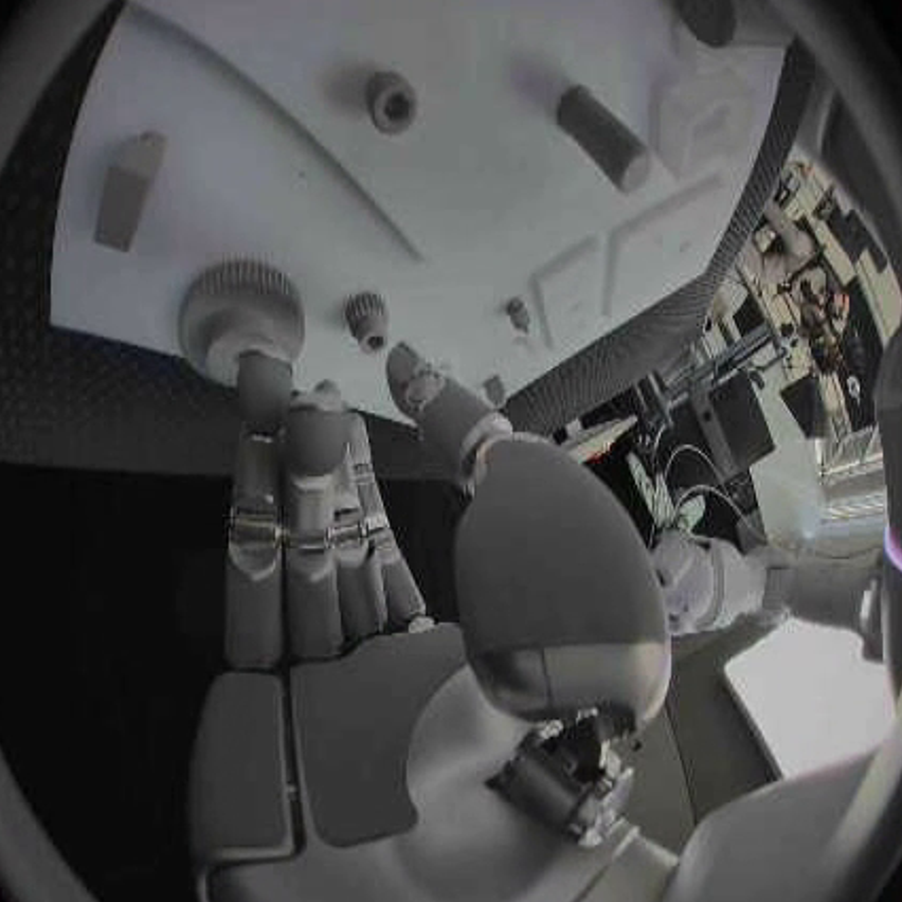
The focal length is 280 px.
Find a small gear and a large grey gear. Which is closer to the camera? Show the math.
Small gear: at (369, 322), depth ≈ 13.1 cm
Large grey gear: at (240, 312), depth ≈ 9.3 cm
Depths: 9.3 < 13.1
Answer: large grey gear
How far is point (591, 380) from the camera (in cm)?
43.2
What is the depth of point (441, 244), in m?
0.113
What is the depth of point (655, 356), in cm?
46.6
